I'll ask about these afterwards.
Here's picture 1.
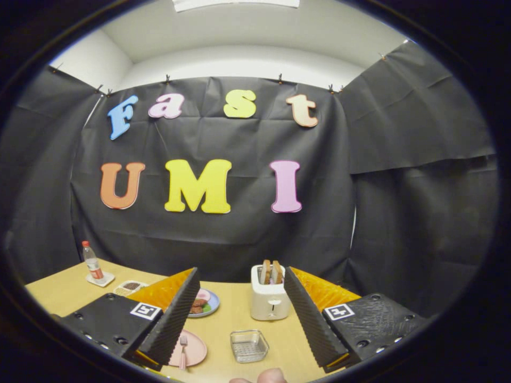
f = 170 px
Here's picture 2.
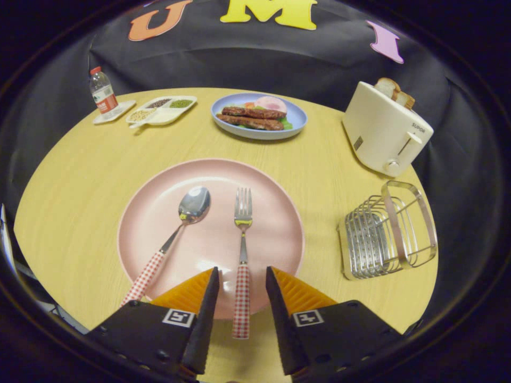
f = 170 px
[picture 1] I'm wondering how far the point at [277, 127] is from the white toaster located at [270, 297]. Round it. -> ~92 cm.
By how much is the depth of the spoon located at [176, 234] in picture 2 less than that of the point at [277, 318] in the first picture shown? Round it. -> 20 cm.
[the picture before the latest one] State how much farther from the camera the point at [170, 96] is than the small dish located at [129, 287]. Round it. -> ~41 cm.
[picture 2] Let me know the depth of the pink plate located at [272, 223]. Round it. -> ~19 cm.
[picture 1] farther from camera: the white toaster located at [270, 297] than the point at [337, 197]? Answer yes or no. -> No.
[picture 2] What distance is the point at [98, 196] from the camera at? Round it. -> ~18 cm.
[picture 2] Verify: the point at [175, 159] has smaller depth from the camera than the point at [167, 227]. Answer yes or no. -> No.
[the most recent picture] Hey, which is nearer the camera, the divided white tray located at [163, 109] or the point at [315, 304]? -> The point at [315, 304].
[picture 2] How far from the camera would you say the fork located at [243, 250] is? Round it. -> ~17 cm.
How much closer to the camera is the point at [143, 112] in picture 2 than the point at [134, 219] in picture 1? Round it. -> 42 cm.
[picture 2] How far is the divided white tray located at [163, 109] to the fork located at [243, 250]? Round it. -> ~39 cm.
